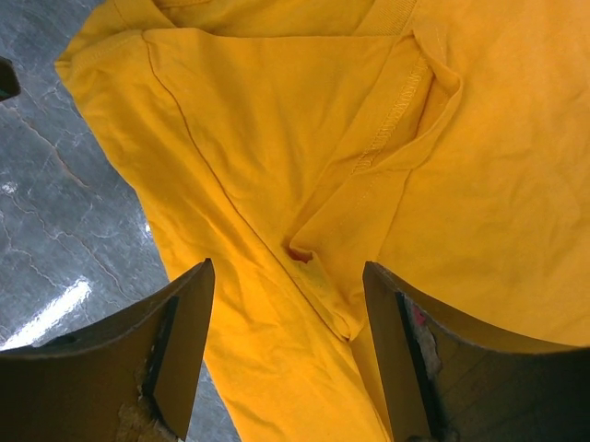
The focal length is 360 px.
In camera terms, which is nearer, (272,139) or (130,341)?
(130,341)

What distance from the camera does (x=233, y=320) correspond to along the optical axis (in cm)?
21.4

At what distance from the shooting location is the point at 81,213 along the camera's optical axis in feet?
0.74

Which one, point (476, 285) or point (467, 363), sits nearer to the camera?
point (467, 363)

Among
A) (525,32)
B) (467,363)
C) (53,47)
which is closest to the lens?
(467,363)

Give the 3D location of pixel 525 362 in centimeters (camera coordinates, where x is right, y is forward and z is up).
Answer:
(3.1, 4.8, -1.9)

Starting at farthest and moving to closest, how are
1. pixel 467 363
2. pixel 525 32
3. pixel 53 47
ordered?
pixel 53 47, pixel 525 32, pixel 467 363

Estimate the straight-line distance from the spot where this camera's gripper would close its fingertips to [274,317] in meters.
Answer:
0.07

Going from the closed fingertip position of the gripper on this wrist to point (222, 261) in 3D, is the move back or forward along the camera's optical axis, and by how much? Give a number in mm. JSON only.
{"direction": "forward", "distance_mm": 59}

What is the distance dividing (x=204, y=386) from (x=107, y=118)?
172mm

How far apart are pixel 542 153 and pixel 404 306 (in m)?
0.14

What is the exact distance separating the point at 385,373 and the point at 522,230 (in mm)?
125

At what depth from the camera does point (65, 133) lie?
22.1cm

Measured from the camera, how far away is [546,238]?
19.0 cm

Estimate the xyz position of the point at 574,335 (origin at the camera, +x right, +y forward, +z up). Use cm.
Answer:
(15.3, 19.4, -6.2)

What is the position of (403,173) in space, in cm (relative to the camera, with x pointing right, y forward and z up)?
(5.8, 18.9, 2.5)

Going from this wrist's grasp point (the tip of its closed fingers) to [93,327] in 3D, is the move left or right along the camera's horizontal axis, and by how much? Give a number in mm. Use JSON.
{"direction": "left", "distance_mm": 46}

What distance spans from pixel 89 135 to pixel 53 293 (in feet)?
0.35

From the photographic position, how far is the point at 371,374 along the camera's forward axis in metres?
0.21

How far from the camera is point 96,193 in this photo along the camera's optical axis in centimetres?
22.3

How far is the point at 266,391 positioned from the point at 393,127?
0.557ft

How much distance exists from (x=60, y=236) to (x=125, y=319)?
178mm

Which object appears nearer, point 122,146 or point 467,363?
point 467,363

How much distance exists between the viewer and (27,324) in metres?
0.24

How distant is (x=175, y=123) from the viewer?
201 mm

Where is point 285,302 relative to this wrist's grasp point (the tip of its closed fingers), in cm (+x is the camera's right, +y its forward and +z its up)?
(-0.3, 5.8, -2.6)

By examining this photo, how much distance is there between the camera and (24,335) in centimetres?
24.2
